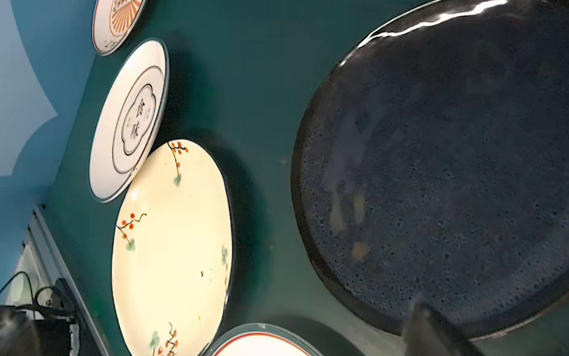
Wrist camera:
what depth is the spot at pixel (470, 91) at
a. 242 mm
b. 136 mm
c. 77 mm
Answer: a
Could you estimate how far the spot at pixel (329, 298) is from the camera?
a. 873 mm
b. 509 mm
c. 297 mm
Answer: c
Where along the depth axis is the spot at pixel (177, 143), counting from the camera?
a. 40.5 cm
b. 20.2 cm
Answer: a
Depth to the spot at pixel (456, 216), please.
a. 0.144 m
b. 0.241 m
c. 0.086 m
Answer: b
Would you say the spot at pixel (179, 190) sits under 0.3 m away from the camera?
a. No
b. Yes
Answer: a
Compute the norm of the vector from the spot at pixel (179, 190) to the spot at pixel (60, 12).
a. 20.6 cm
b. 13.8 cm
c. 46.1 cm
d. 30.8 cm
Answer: c
